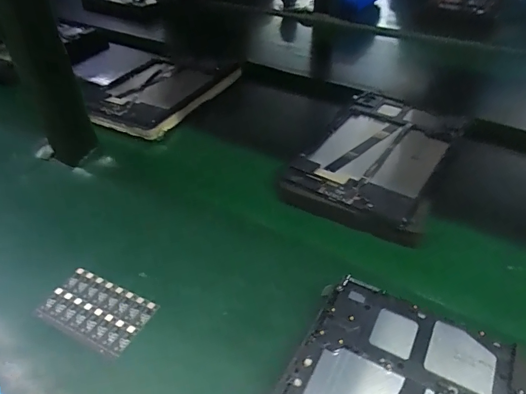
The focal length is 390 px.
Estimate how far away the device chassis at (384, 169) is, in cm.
47.8
